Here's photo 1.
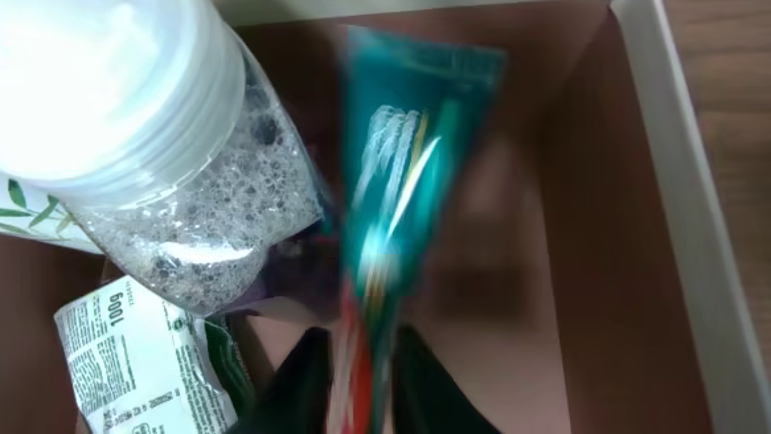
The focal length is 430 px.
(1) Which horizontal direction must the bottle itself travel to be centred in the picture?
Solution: right
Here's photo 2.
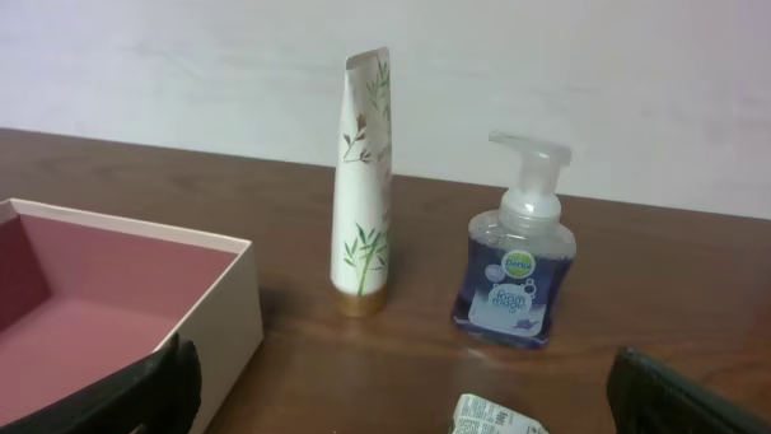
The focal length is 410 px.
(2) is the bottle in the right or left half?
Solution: right
